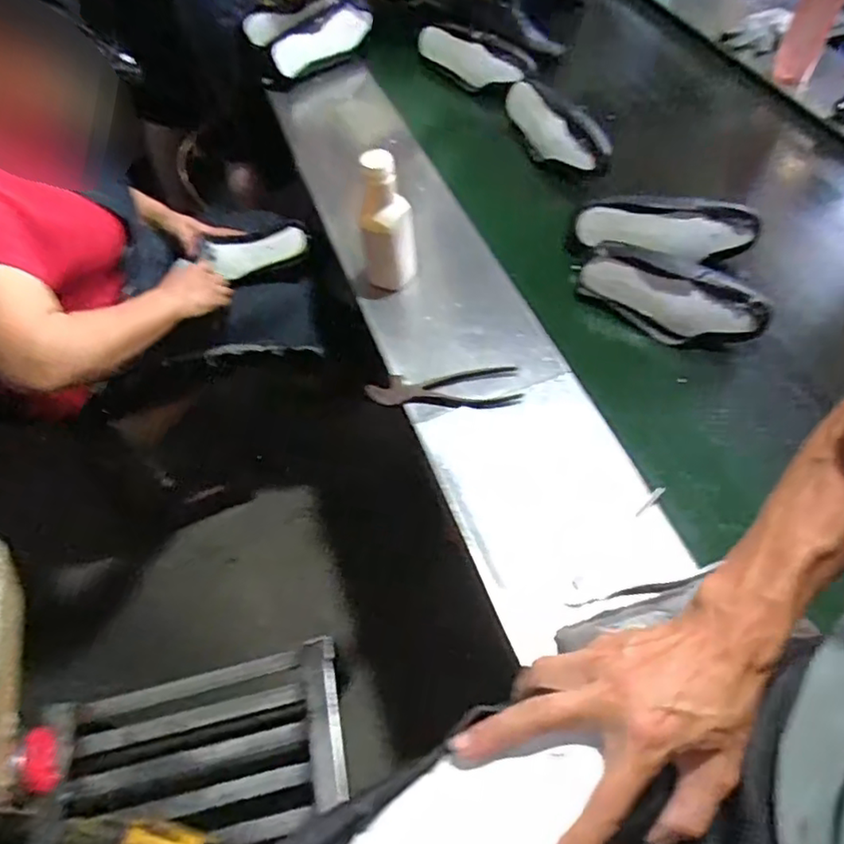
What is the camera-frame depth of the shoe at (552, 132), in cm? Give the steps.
Edge pixels: (504, 100), (608, 164)
Actual size across the view ≈ 22.6 cm
Size in pixels = √((608 - 504)² + (164 - 100)²) = 122 px
Focal length ≈ 630 px
Distance = focal length · actual size / size in pixels = 630 · 22.6 / 122 = 116.7 cm
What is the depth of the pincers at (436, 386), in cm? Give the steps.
Edge pixels: (364, 387), (516, 374)
Actual size across the view ≈ 19.8 cm
Size in pixels = √((516 - 364)² + (387 - 374)²) = 153 px
Distance = focal length · actual size / size in pixels = 630 · 19.8 / 153 = 81.5 cm
